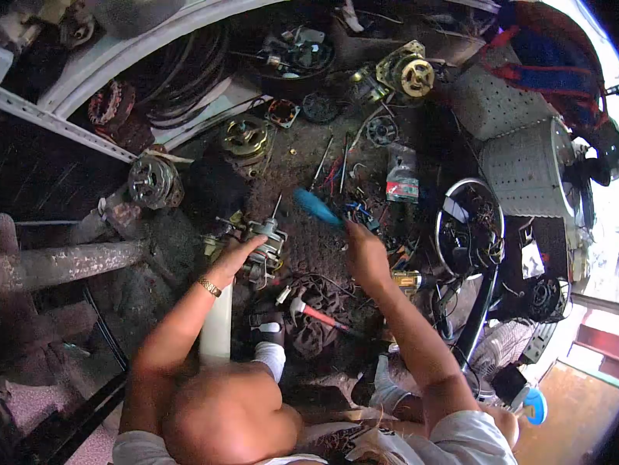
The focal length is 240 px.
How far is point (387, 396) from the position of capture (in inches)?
18.38

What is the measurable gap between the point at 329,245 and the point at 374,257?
22.6 centimetres

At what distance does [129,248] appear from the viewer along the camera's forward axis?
0.423 metres

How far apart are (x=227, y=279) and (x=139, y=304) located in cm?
40.4

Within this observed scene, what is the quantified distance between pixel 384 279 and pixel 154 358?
15.71 inches

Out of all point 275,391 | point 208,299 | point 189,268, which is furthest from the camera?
point 189,268

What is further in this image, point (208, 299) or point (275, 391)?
point (208, 299)

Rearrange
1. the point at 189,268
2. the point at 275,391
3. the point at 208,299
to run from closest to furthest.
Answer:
the point at 275,391 → the point at 208,299 → the point at 189,268

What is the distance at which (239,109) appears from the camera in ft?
1.801

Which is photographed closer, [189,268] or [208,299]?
[208,299]

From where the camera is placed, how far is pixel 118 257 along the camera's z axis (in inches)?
14.77

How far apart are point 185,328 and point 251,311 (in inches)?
10.07

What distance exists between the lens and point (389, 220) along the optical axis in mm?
631

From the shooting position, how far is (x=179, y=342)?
31.8cm

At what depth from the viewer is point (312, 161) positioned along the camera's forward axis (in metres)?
0.614

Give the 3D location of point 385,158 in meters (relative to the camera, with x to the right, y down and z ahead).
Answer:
(0.216, -0.208, 0.635)

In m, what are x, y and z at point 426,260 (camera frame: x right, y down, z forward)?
(0.353, 0.083, 0.658)

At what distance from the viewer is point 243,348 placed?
544 millimetres

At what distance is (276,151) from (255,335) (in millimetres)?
479

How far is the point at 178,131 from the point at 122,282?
0.464m

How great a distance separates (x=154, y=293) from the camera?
1.861 ft

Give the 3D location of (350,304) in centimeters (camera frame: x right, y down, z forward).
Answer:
(11.5, 19.8, 63.2)
